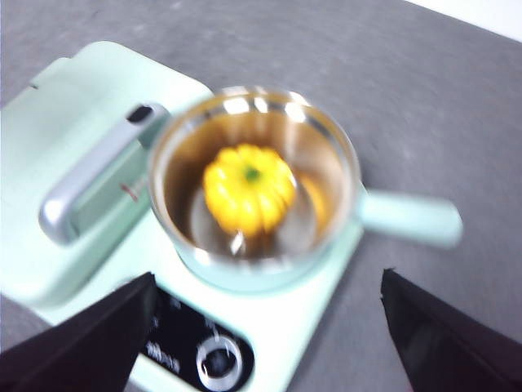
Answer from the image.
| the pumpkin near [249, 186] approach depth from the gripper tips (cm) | 17.8 |
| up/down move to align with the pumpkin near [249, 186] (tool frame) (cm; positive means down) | 3.0 |
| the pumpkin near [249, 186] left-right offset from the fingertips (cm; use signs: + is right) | -1.5 |
